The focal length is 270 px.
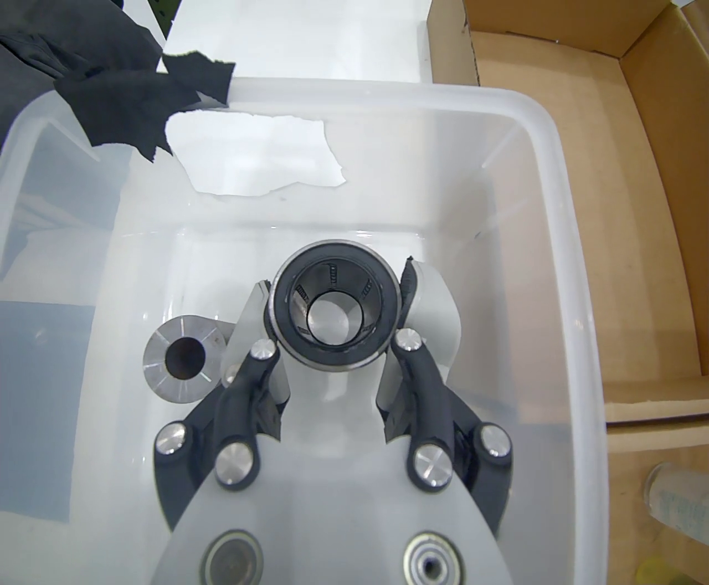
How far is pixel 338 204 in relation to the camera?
0.517 ft

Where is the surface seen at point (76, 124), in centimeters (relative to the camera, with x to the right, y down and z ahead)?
(-10.7, -6.3, 9.7)

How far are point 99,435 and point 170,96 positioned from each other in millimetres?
191

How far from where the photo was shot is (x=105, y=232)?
17.0 centimetres

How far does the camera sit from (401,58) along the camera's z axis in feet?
0.730

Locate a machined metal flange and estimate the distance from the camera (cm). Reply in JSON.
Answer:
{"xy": [160, 345], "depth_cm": 11.6}

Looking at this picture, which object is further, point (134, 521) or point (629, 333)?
point (629, 333)

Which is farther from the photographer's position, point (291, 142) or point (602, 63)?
point (602, 63)

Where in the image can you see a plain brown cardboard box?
(636, 222)

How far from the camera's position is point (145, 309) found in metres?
0.168

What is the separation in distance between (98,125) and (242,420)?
0.126 metres

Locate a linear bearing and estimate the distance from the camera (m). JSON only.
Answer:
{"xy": [284, 301], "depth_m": 0.106}

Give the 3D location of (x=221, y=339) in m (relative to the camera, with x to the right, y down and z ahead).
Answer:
(-0.055, 0.026, 0.117)

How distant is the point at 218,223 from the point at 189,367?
9.9 centimetres

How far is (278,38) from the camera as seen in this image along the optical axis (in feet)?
0.737

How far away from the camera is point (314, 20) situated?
23.1 cm

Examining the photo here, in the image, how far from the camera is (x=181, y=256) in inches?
6.96

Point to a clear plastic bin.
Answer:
(386, 91)

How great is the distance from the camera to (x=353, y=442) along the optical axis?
0.508 feet

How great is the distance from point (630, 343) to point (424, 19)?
32.4 centimetres

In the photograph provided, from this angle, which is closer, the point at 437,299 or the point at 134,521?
the point at 437,299
